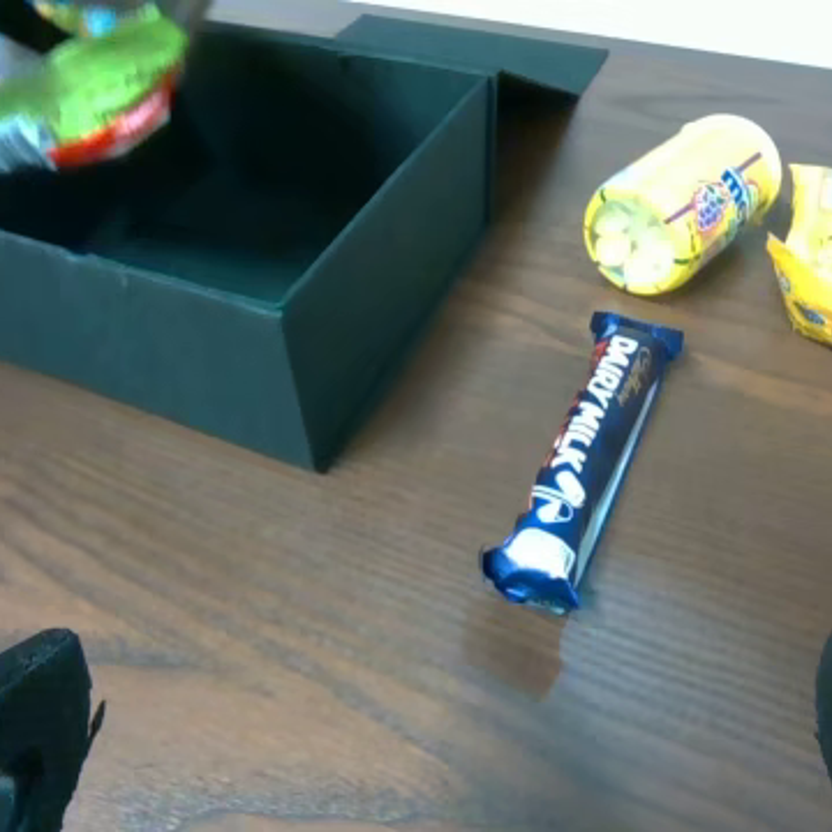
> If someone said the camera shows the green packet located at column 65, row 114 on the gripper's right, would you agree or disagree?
Disagree
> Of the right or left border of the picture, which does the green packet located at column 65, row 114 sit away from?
Right
